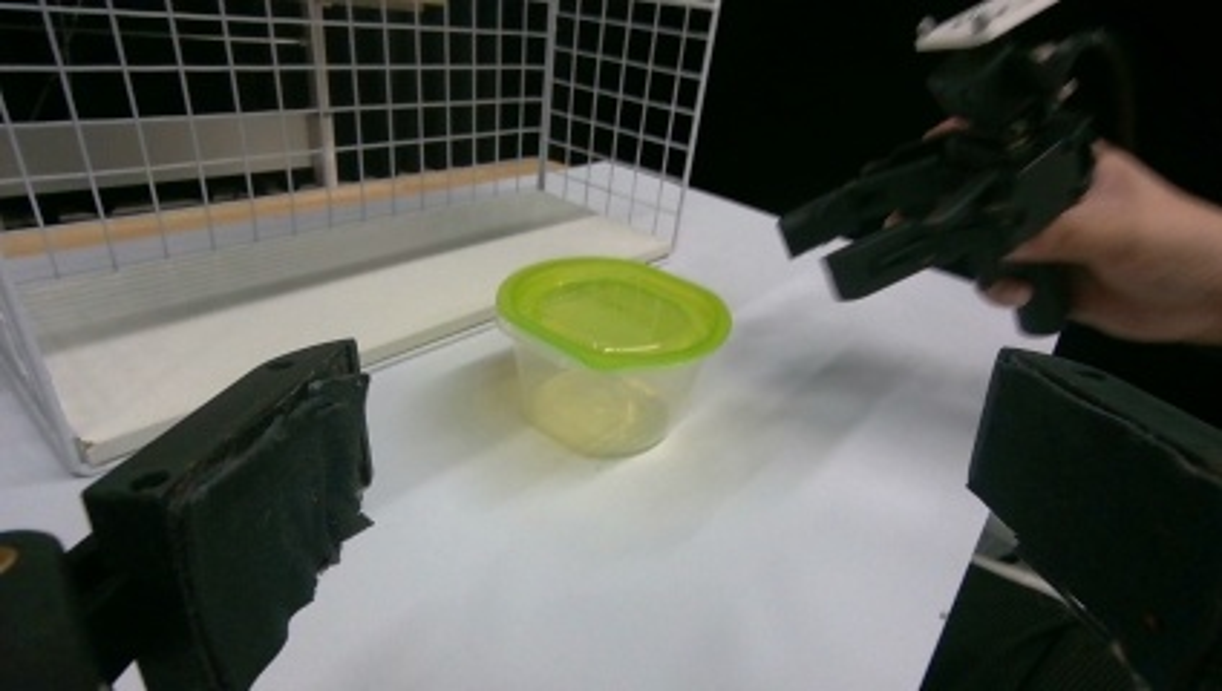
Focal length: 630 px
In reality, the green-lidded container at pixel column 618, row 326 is 95mm wide.
